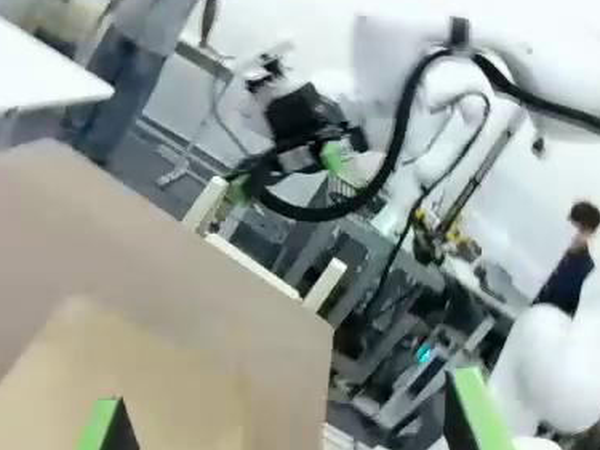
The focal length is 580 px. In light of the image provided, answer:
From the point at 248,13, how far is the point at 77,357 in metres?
3.780

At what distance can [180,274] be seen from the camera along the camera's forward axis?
819 mm

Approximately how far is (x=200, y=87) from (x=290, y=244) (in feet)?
5.385

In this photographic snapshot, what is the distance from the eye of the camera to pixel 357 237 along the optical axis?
237.5 centimetres

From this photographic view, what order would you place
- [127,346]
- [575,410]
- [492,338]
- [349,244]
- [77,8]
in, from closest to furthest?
[127,346], [575,410], [349,244], [492,338], [77,8]

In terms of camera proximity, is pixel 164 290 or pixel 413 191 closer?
pixel 164 290

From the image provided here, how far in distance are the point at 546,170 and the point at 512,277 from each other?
0.665m

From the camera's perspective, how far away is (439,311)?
8.495 ft

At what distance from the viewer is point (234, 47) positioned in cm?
393.3

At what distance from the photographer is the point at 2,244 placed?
608mm

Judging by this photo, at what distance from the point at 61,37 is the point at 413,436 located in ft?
10.035

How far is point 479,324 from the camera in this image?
2.543 m

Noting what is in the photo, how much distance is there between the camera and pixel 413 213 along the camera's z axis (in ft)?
7.874

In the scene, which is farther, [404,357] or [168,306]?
[404,357]

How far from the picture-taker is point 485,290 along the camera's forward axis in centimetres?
253.1

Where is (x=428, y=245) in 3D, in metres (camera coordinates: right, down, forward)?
(0.610, 0.098, 2.719)

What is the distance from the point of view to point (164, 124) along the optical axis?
13.020 feet

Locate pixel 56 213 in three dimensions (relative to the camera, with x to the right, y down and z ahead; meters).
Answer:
(-0.331, -0.016, 0.744)

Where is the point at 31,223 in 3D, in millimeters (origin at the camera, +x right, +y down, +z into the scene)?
(-339, -2, 681)

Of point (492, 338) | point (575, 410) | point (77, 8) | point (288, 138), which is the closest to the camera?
point (288, 138)

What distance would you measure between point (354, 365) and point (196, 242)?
1857 millimetres

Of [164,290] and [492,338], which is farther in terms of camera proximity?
[492,338]

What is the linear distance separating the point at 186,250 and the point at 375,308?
74.19 inches
